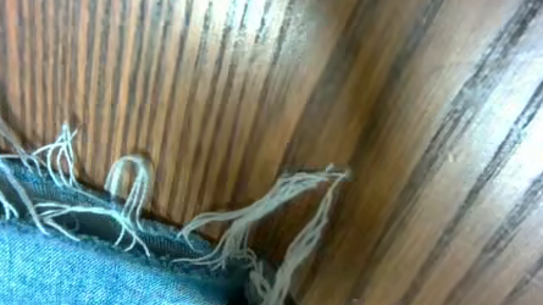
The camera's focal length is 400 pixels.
### How far back from the lens is the frayed hem @ 121,234? In centimetres, please. Roughly is fine. Tell me briefly.
The frayed hem @ 121,234 is at a depth of 9 centimetres.

### Less than 4 centimetres between the lens and pixel 514,284? Answer yes or no.
no

### At what distance from the camera does pixel 182,200 appear? In centimetres, please. Roughly is fine. Tell me briefly.
From the lens, pixel 182,200 is about 8 centimetres away.

### Distance of pixel 420,303 from the lens? In centimetres, please. Roughly is fine. Tell me briefly.
From the viewpoint of this photo, pixel 420,303 is 9 centimetres away.

### What's the z-distance of pixel 311,193 from the camera? In centimetres, please. Roughly is fine. Tell me briefly.
From the lens, pixel 311,193 is about 8 centimetres away.

